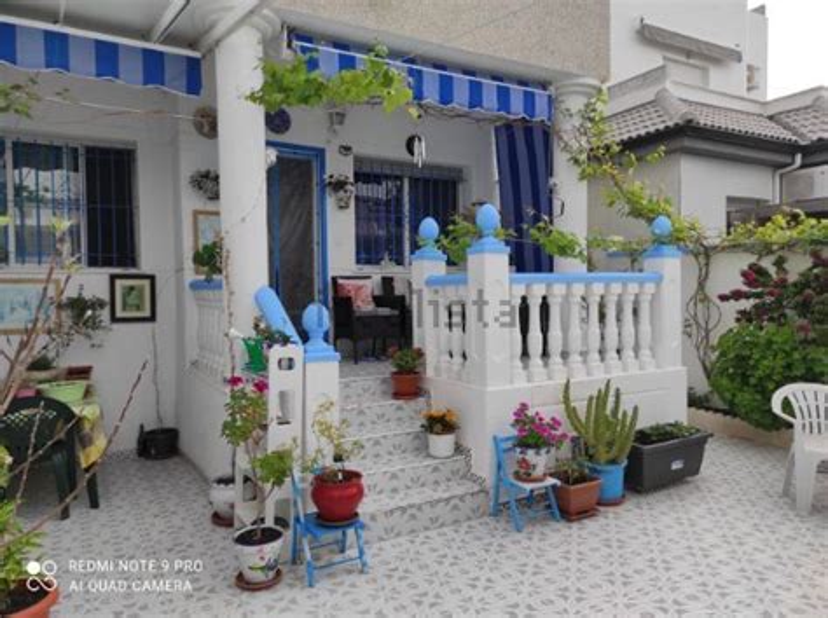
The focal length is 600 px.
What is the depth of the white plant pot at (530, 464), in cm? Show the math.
Endpoints: (515, 464), (550, 464)
Physical size ~ 25.8 cm
Size in the image = 550 - 515 = 35 px
Depth = focal length * physical size / size in the image = 600 * 25.8 / 35 = 442.3 cm
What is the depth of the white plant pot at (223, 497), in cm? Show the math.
Endpoints: (225, 476), (225, 518)
Physical size ~ 31.4 cm
Size in the image = 518 - 476 = 42 px
Depth = focal length * physical size / size in the image = 600 * 31.4 / 42 = 448.6 cm
